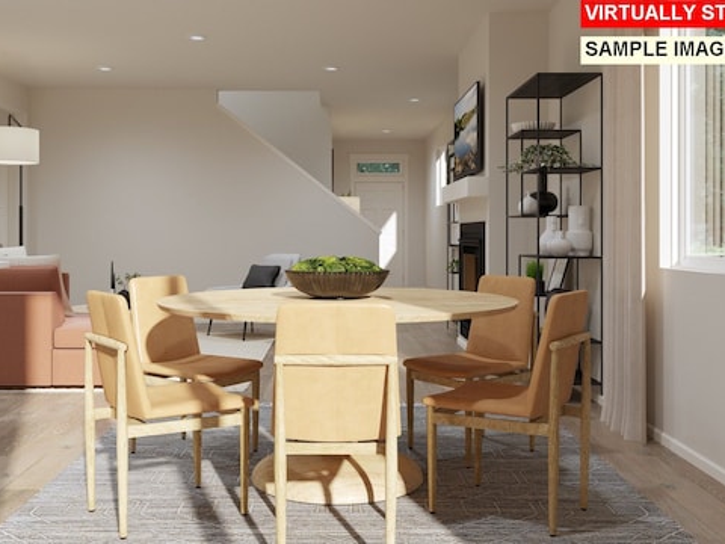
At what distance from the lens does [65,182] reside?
9907 millimetres

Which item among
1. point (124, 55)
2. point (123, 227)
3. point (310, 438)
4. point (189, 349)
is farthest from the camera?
point (123, 227)

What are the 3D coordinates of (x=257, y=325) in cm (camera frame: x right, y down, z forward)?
(-116, 59, 951)

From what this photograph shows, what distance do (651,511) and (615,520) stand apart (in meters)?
0.19

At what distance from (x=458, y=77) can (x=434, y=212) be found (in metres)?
4.98

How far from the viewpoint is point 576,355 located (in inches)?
119

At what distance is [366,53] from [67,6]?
2.82 meters

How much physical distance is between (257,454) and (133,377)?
46.7 inches

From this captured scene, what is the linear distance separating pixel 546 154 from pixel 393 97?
566 cm

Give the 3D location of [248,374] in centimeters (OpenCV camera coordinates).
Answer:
(-48, 43, 365)

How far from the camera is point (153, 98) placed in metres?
9.94

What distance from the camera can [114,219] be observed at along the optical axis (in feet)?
32.7

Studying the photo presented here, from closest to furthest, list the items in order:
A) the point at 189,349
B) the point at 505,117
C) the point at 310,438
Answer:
the point at 310,438
the point at 189,349
the point at 505,117

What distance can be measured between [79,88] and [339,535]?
8311 mm

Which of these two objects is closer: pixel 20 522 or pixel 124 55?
pixel 20 522

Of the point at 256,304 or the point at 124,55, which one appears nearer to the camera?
the point at 256,304

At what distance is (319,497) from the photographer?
313cm

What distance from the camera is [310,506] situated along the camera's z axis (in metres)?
3.08

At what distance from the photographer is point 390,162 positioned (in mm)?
15079

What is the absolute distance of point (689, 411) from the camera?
3.85m

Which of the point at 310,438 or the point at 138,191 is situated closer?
the point at 310,438

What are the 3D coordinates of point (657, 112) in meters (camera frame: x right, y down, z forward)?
(1.39, -0.75, 4.13)

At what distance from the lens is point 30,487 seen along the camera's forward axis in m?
3.35
